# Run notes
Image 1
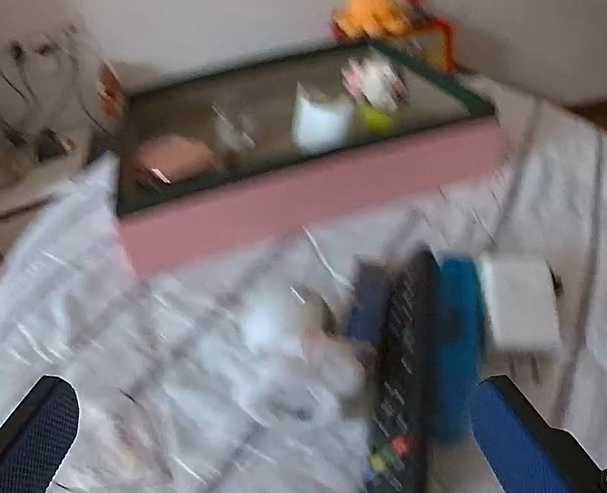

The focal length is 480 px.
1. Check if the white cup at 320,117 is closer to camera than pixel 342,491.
no
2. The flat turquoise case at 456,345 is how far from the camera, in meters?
Its depth is about 0.212 m.
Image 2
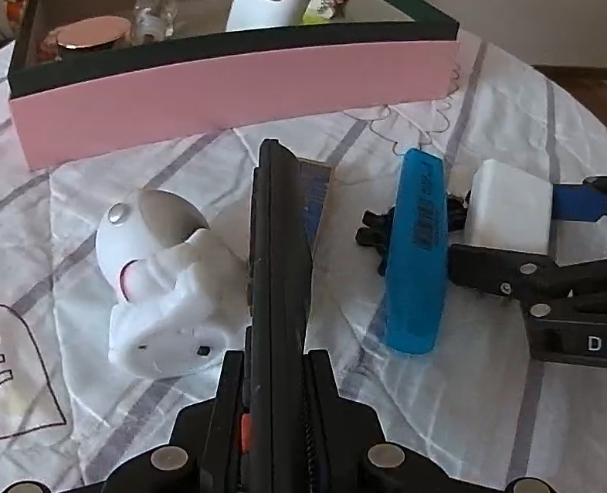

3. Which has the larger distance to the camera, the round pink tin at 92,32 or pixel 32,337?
My answer is the round pink tin at 92,32.
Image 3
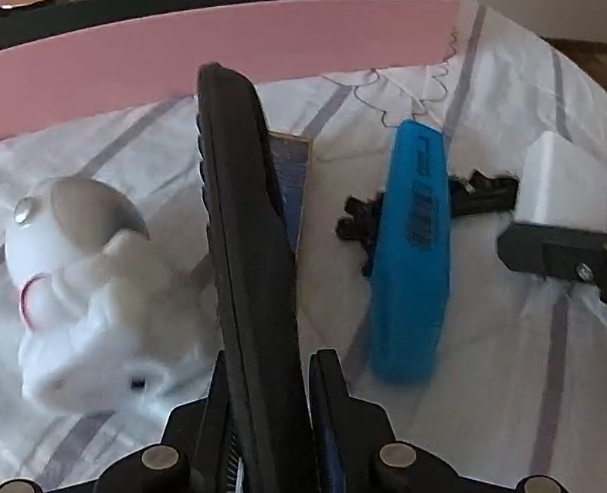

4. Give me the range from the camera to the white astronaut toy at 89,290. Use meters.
0.098 m or so.
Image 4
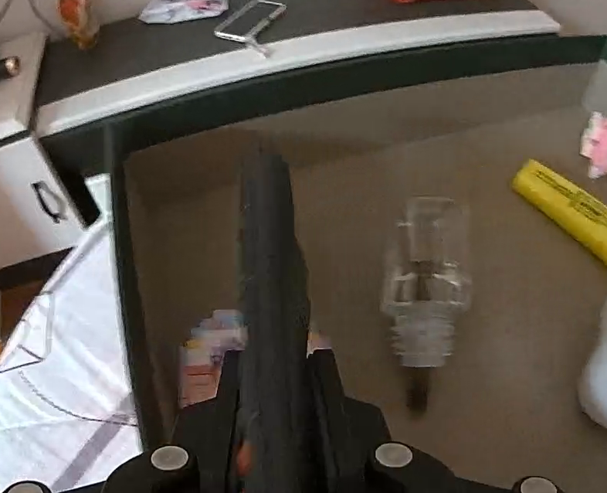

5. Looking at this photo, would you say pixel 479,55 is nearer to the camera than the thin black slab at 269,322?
no
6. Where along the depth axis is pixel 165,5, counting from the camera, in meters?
It's roughly 0.944 m from the lens.
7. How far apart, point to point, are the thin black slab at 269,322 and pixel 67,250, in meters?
I'd say 1.040 m.
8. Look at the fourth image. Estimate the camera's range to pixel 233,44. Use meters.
The depth is 0.858 m.
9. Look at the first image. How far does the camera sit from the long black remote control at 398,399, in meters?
0.179 m from the camera.
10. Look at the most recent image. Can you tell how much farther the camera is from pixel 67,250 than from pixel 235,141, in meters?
I'd say 0.793 m.
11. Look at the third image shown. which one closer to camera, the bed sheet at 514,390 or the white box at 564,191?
The bed sheet sits closer.
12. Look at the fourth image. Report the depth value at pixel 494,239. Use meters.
Its depth is about 0.200 m.
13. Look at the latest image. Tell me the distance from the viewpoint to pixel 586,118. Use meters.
Pixel 586,118 sits about 0.247 m away.
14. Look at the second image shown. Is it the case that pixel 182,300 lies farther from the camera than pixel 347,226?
no
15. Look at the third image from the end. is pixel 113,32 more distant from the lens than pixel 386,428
yes
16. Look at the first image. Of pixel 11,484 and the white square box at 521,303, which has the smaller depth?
Pixel 11,484, it seems.
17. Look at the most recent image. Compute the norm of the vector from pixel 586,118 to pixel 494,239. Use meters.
~0.125 m
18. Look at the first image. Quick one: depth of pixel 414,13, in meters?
Pixel 414,13 sits about 1.351 m away.
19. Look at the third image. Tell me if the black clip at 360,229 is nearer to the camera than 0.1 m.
no
